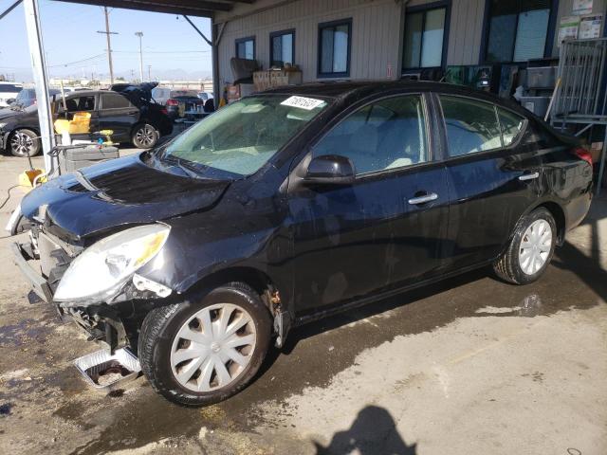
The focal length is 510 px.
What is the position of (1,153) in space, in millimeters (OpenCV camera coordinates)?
(-7475, -1842, 12555)

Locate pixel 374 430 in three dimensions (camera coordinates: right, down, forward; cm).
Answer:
(36, 104, 258)

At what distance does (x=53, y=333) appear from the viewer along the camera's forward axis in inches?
139

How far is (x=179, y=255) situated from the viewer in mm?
2404

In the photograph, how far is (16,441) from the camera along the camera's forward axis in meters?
2.48

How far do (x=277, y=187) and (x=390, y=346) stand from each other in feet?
4.63

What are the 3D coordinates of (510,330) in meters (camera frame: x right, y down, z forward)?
(1.50, 0.74, 3.67)

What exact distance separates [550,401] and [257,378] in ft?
5.47

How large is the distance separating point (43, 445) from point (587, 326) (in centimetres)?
361

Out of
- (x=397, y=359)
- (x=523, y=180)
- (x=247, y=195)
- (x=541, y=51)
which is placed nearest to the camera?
(x=247, y=195)

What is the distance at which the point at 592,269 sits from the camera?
495cm

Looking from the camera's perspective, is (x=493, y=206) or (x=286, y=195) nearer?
(x=286, y=195)

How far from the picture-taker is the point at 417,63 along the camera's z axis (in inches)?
427

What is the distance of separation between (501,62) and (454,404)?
799 cm

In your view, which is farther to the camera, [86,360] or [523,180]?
[523,180]

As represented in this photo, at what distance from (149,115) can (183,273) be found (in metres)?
12.6

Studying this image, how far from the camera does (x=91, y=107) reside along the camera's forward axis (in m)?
12.8

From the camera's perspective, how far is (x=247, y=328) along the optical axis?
2756mm

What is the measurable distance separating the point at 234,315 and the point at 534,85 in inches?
288

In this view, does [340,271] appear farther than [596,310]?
No

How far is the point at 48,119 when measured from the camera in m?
7.16

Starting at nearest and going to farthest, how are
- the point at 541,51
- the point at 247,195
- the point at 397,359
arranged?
the point at 247,195 < the point at 397,359 < the point at 541,51

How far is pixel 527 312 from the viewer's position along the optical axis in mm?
3961
